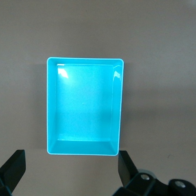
Query: What's the z-distance of the container near column 82, row 147 from the camera (cm)? A rough figure will do.
Result: 59
